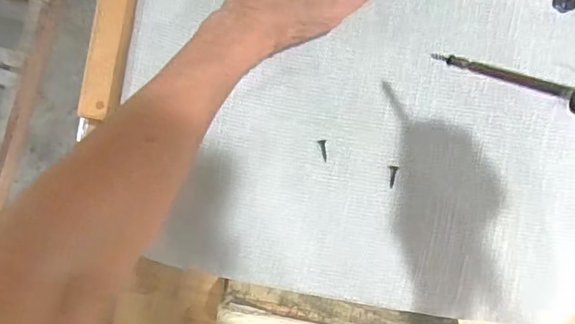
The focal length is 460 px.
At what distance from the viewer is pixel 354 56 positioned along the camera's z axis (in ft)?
1.298

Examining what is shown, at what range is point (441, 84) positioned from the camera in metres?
0.399

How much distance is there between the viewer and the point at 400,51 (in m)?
0.397

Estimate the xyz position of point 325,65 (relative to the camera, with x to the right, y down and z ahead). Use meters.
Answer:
(0.032, -0.083, 0.395)

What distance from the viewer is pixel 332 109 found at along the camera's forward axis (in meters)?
0.394

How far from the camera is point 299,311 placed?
0.406 m

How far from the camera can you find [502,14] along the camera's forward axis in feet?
1.329

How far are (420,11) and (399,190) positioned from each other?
15.3 cm

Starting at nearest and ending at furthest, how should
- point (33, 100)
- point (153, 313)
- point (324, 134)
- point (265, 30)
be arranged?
1. point (265, 30)
2. point (324, 134)
3. point (153, 313)
4. point (33, 100)

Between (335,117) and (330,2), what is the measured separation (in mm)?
93

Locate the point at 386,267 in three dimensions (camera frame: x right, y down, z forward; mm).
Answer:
(81, 88, 394)

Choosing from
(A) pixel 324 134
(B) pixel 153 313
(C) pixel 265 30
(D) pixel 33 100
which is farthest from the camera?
(D) pixel 33 100

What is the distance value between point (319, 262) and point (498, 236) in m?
0.149

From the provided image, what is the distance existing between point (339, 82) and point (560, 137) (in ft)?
0.611

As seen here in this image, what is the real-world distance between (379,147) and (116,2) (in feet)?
0.878

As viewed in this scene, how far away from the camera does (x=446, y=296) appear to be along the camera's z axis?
0.397m

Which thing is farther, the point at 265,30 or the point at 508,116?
the point at 508,116

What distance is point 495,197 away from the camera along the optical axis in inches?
15.68

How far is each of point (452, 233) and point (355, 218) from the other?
0.081 metres

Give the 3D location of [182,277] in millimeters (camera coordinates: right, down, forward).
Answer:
(-111, 120, 471)

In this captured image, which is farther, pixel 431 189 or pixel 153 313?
pixel 153 313

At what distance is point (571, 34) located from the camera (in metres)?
0.405

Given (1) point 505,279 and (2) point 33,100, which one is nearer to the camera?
(1) point 505,279
